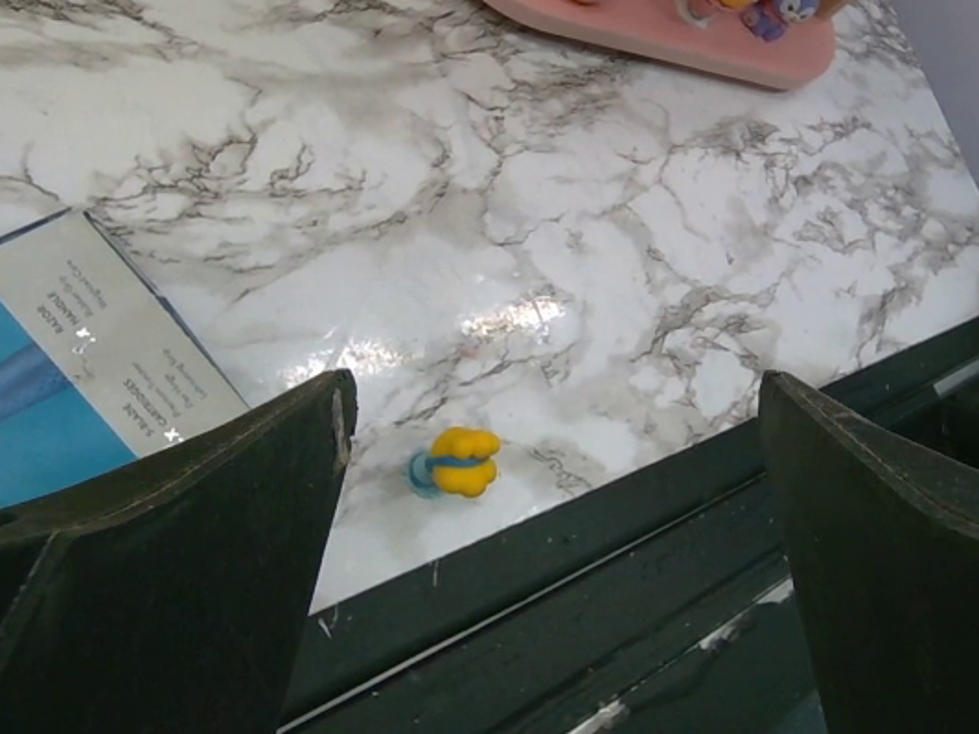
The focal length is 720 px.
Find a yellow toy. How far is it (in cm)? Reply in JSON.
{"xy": [459, 466], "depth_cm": 31.2}
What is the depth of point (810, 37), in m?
0.62
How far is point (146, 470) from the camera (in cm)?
9.4
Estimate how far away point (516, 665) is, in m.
0.34
